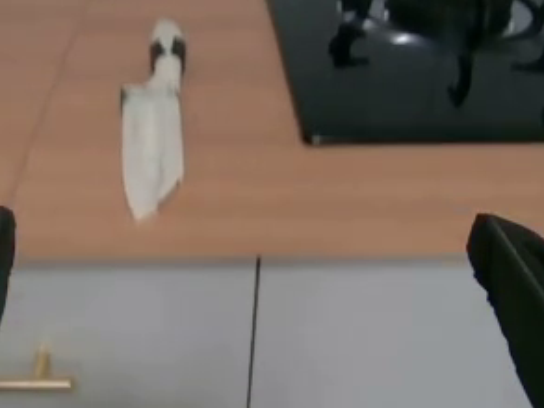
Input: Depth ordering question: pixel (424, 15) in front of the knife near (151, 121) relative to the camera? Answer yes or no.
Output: No
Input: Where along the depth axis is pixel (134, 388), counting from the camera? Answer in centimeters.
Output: About 44 cm
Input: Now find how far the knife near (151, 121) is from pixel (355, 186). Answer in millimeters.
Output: About 141 mm
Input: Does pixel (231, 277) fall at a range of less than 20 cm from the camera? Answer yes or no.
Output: No
